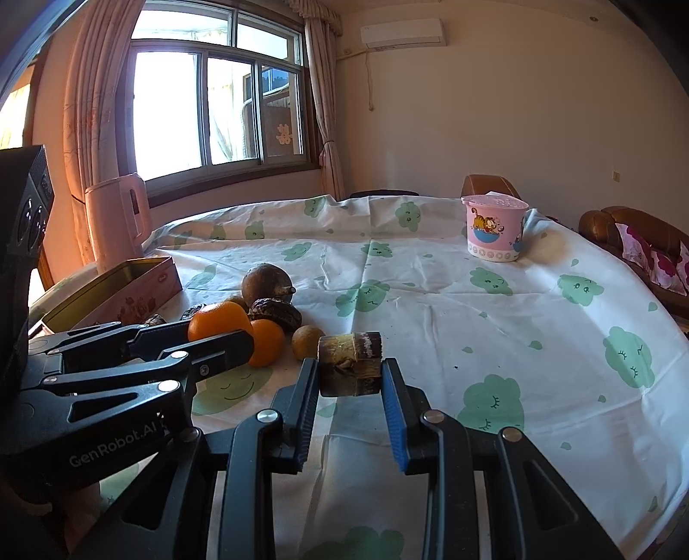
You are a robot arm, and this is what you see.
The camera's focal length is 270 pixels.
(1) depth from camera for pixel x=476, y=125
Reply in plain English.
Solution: It's 1.75 m away.
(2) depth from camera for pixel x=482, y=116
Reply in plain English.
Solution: It's 1.68 m away.
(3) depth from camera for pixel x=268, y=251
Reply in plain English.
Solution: It's 0.41 m away.
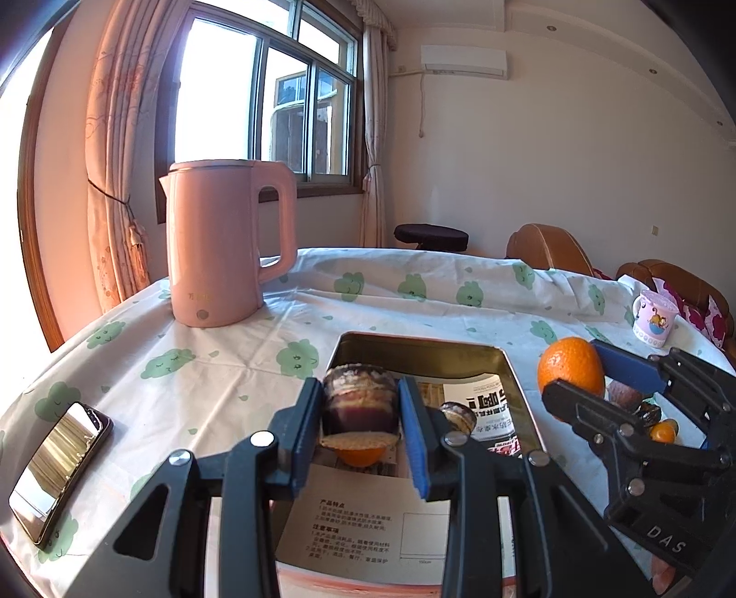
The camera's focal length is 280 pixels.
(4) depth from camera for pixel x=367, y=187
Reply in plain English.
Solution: It's 2.18 m away.
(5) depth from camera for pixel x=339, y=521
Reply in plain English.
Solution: It's 0.13 m away.
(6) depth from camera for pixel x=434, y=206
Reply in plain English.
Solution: It's 2.36 m away.
